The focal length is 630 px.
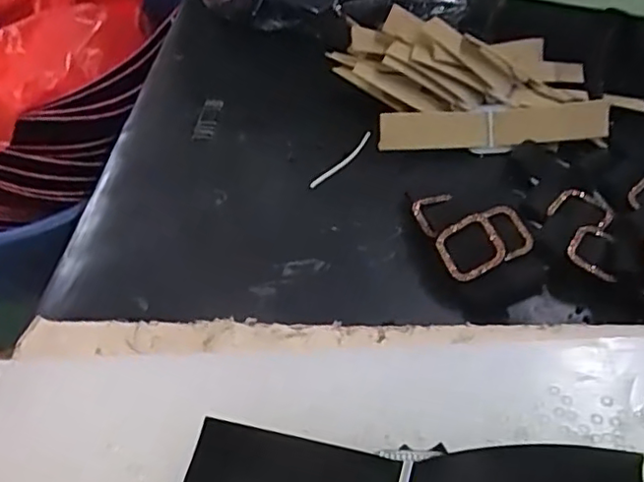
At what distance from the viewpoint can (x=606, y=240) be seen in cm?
30.3

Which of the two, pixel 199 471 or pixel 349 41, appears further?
pixel 349 41

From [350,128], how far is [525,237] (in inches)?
5.41

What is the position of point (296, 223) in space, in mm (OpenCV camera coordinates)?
(-13, -9, 333)

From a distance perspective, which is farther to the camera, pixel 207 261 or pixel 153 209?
pixel 153 209

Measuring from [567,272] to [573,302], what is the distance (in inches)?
0.57

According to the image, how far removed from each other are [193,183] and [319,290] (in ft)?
0.36

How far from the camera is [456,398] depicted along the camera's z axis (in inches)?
8.05

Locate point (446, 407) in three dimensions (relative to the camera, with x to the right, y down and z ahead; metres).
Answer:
(0.041, 0.055, 0.203)

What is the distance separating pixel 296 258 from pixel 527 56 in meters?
0.23

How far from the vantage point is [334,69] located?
0.42 m

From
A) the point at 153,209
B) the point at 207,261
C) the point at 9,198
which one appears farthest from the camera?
the point at 9,198

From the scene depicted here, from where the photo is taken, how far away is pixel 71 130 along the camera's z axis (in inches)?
18.80

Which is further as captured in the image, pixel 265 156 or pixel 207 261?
pixel 265 156

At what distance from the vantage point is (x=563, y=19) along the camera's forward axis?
20.14 inches

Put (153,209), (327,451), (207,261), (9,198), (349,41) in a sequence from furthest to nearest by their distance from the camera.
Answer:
(9,198) → (349,41) → (153,209) → (207,261) → (327,451)

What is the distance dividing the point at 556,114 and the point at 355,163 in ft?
0.40

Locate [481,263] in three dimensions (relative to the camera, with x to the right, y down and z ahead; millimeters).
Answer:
(74, 10, 288)

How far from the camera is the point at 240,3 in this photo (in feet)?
1.58

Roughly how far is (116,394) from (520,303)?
0.599 feet

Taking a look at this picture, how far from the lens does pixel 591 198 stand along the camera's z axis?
0.33 metres

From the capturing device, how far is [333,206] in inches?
13.61

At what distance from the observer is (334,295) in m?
0.30
